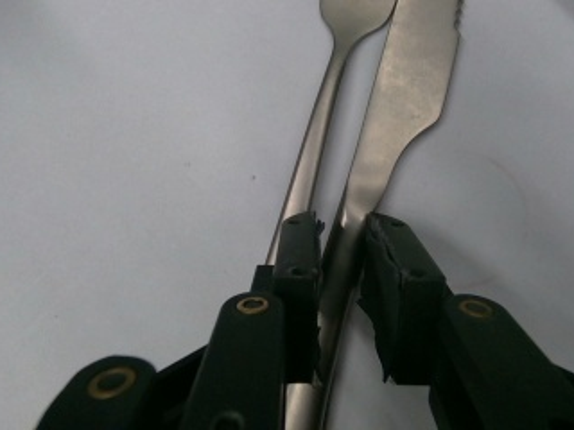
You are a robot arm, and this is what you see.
Find the depth of the point at (31, 203). -> 13.6 centimeters.
Check whether the distance from the camera to the point at (307, 337) is below 3 centimeters. -> No.
Tell me if the point at (341, 235) is nearer to the camera than 6 centimeters. -> No.
Along the viewing direction, how far away is the point at (350, 395)? -> 11.1 centimeters.
